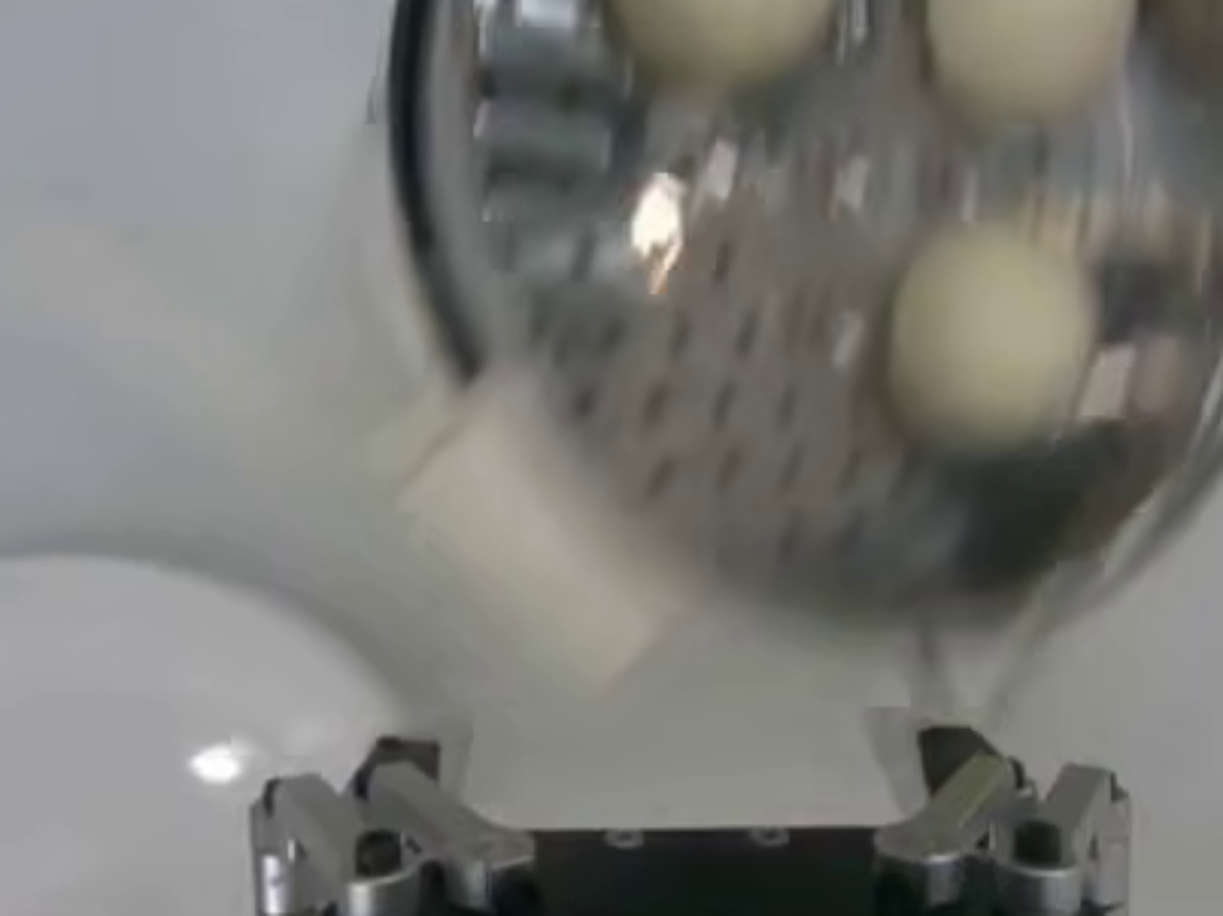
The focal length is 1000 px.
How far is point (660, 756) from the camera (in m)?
0.504
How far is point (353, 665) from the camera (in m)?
0.433
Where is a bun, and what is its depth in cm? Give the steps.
Position in the image: (990, 332)
Edge pixels: (990, 222), (990, 444)
Apparent size = 444 - 222 = 222 px
True size ≈ 7.3 cm
Depth = focal length × true size / apparent size = 1000 × 7.3 / 222 = 32.9 cm
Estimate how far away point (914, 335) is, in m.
0.327
